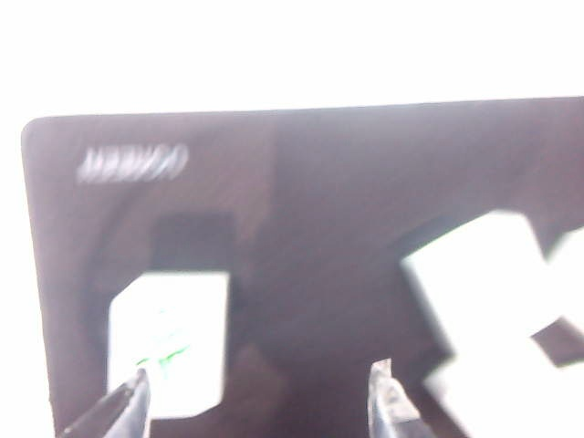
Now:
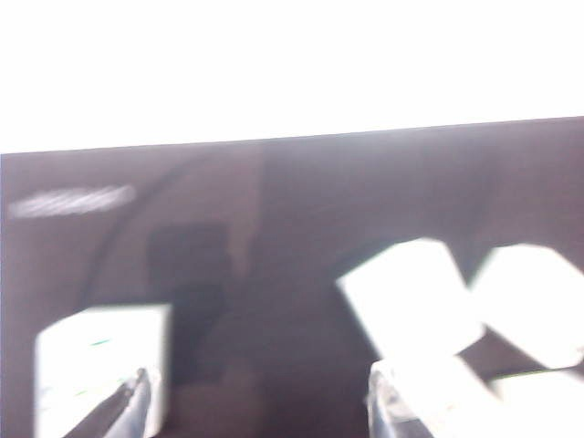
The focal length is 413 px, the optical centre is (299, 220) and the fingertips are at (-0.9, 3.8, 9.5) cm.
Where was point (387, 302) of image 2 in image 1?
[462, 283]
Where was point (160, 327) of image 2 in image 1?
[225, 295]
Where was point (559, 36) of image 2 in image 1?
out of view
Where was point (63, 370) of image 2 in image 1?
[136, 336]
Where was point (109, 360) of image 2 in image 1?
[178, 328]
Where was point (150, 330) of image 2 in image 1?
[216, 299]
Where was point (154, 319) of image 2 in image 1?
[220, 287]
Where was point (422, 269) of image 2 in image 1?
[503, 246]
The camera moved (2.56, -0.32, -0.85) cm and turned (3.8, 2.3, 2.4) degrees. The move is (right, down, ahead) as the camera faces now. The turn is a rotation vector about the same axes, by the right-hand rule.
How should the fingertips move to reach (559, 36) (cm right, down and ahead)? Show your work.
Match in image 1: out of view, so can't triangulate
Depth: about 19.1 cm
Right of the camera = (x - centre x) * depth / focal length = (559 - 299) * 19.1 / 413 = 12.0 cm
Down from the camera = (y - centre y) * depth / focal length = (36 - 220) * 19.1 / 413 = -8.5 cm
Offset = (right, down, depth) - fingertips = (12.0, -8.5, 19.1) - (-0.9, 3.8, 9.5) = (12.9, -12.3, 9.6) cm
Between the fingers? no
